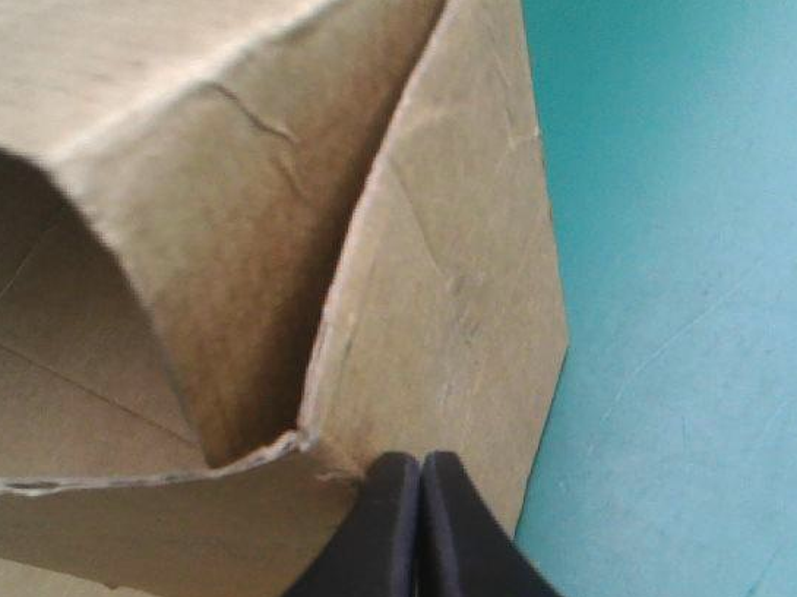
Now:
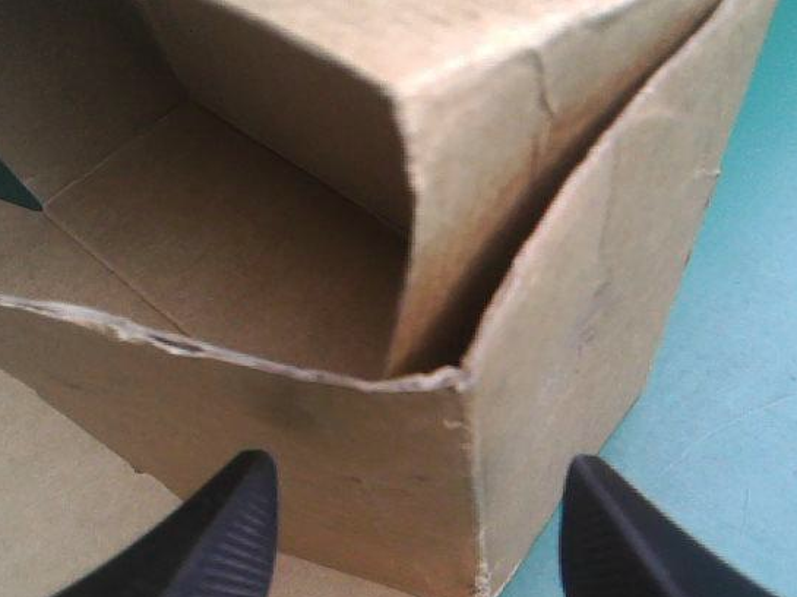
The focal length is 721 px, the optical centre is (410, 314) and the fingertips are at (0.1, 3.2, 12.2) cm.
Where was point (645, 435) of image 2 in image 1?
[580, 389]
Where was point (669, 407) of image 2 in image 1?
[595, 355]
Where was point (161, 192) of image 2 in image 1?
[82, 280]
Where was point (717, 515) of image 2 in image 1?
[659, 449]
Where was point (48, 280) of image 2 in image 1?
[0, 399]
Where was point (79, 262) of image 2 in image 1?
[24, 373]
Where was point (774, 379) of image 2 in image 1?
[688, 298]
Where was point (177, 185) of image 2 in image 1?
[95, 268]
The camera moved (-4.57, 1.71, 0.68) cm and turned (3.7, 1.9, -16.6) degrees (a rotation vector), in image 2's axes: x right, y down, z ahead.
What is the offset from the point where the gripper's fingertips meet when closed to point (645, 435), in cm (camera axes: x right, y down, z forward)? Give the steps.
Same point in image 1: (580, 389)
Lens distortion: small
With the camera's turn undone = (580, 389) rotated by (-3.7, -1.9, 16.6) degrees = (522, 478)
Shift in x = 522 - 645 = -123 px
Pixels from centre = 522 - 410 = 112 px
Depth = (focal length * move right - pixels from centre * move ahead) / shift = (721 * (-4.57) - 112 * 0.68) / (-123) = (-3294.97 - 76.16) / (-123) = -3371.13 / (-123) = 27.4 cm
Right of the camera = (x - centre x) * depth / focal length = (645 - 410) * 27.4 / 721 = 8.9 cm
Down from the camera = (y - centre y) * depth / focal length = (435 - 314) * 27.4 / 721 = 4.6 cm
From the fingertips = (right, down, depth) - fingertips = (8.9, 4.6, 27.4) - (0.1, 3.2, 12.2) = (8.8, 1.4, 15.2) cm
Would the fingertips close on that exact spot? no
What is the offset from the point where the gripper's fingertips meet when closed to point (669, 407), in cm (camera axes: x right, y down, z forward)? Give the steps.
Same point in image 1: (595, 355)
Lens distortion: small
With the camera's turn undone = (595, 355) rotated by (-3.7, -1.9, 16.6) degrees = (545, 449)
Shift in x = 545 - 669 = -124 px
Pixels from centre = 545 - 410 = 135 px
Depth = (focal length * move right - pixels from centre * move ahead) / shift = (721 * (-4.57) - 135 * 0.68) / (-124) = (-3294.97 - 91.8) / (-124) = -3386.77 / (-124) = 27.3 cm
Right of the camera = (x - centre x) * depth / focal length = (669 - 410) * 27.3 / 721 = 9.8 cm
Down from the camera = (y - centre y) * depth / focal length = (407 - 314) * 27.3 / 721 = 3.5 cm
From the fingertips = (right, down, depth) - fingertips = (9.8, 3.5, 27.3) - (0.1, 3.2, 12.2) = (9.7, 0.3, 15.1) cm
Would the fingertips close on that exact spot? no
